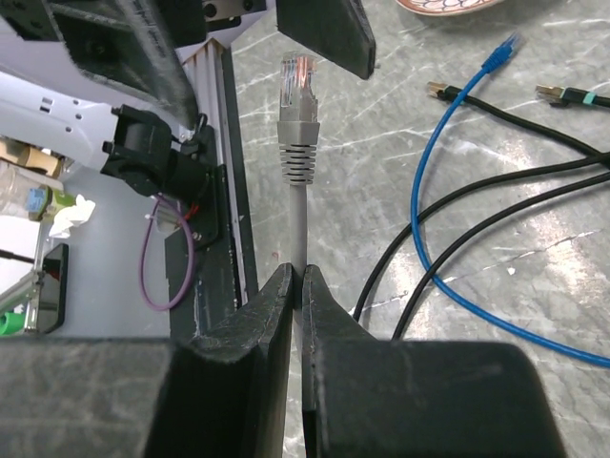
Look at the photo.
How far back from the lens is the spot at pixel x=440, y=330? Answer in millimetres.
About 309 millimetres
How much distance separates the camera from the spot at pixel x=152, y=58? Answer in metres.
About 0.113 metres
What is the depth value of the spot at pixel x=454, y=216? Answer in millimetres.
About 332 millimetres
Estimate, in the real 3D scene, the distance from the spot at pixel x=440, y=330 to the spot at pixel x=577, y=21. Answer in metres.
About 0.291 metres
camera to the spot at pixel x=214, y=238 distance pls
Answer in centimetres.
About 49.2 centimetres
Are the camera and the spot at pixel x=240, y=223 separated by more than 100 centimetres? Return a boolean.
False
